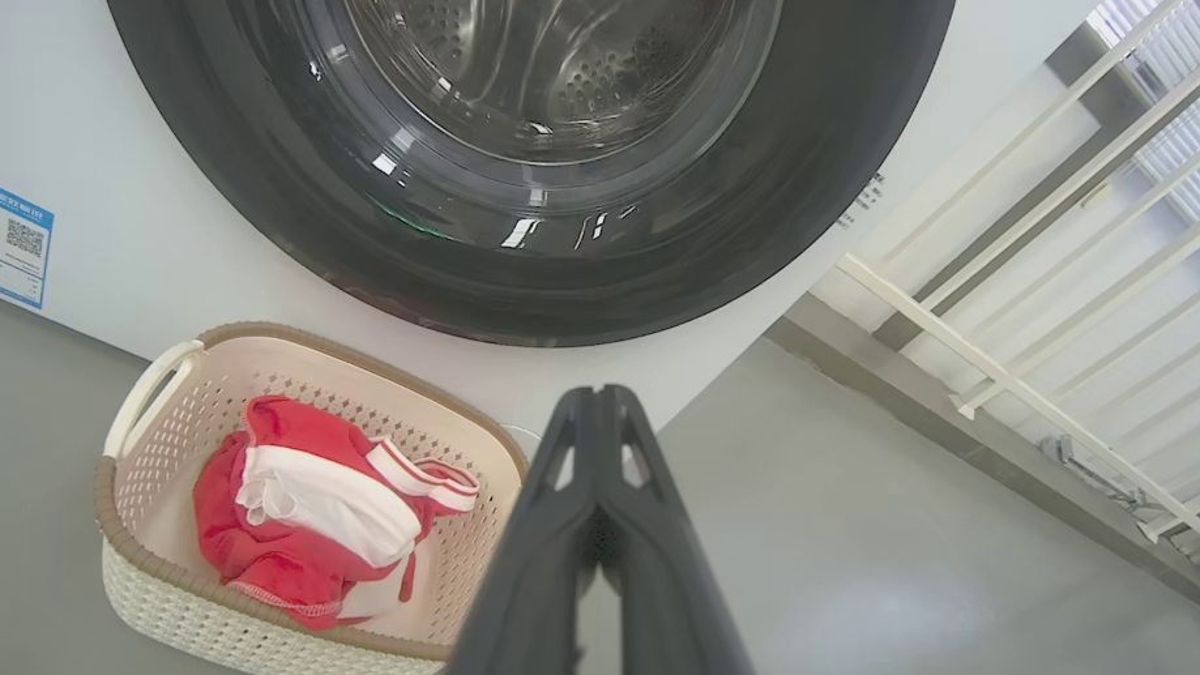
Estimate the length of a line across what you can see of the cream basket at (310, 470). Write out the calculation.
Physical size: about 25.2 cm
Edge pixels: (229, 666), (359, 353)
Size in the image = sqrt((359 - 229)^2 + (666 - 353)^2) = 339 px
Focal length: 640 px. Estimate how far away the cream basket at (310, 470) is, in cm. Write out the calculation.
Distance = focal length * physical size / size in the image = 640 * 25.2 / 339 = 47.6 cm
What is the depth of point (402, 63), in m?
0.46
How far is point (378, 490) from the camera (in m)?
0.49
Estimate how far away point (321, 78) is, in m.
0.42
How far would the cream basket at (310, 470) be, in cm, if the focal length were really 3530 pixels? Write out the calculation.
Distance = focal length * physical size / size in the image = 3530 * 25.2 / 339 = 262.4 cm
